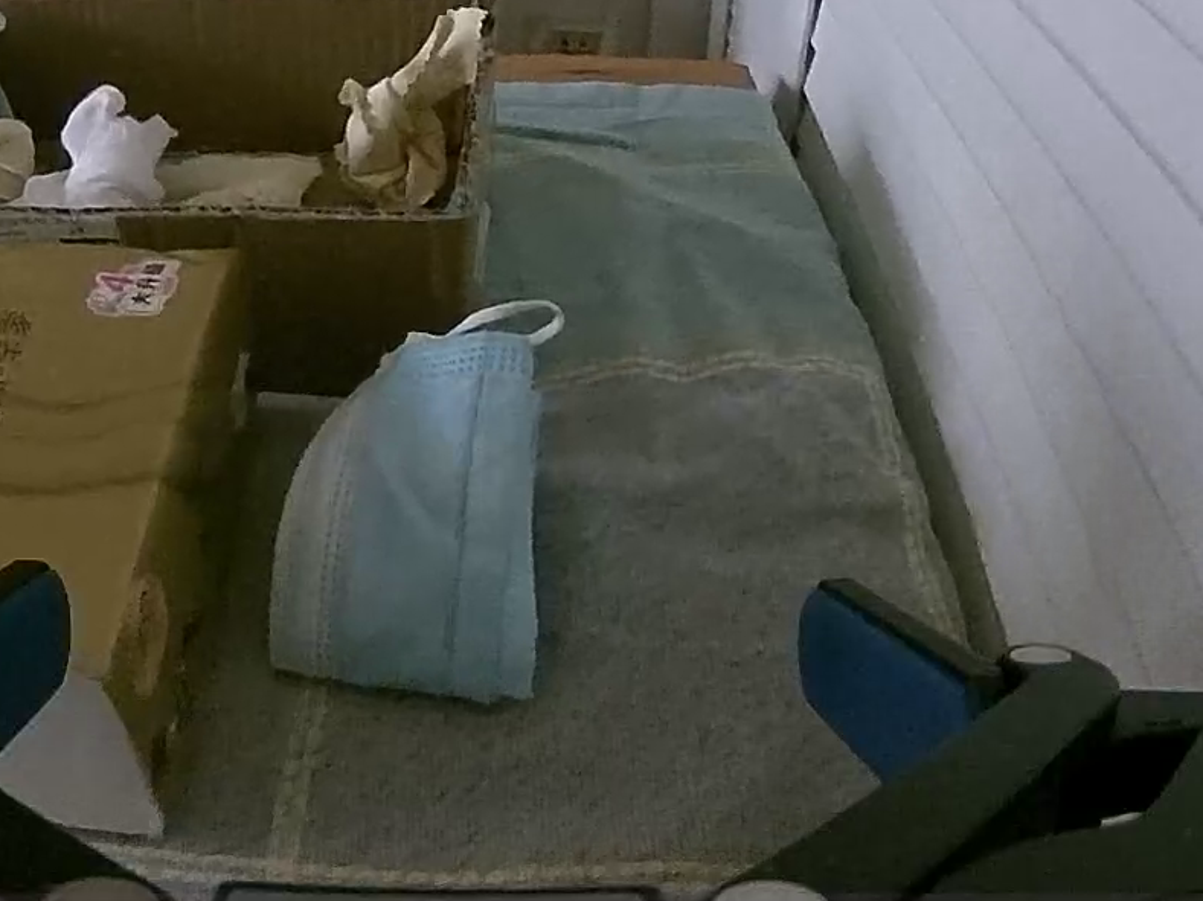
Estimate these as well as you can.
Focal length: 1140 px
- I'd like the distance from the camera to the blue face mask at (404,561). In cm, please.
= 23.5
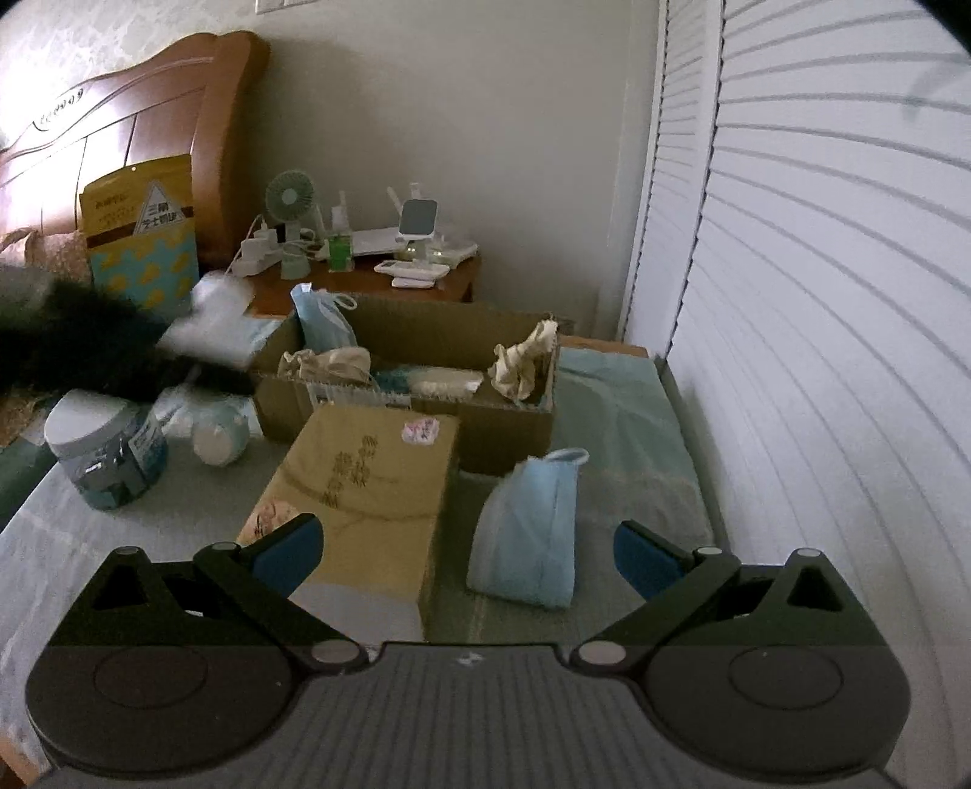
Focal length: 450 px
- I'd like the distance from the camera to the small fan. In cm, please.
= 71.9
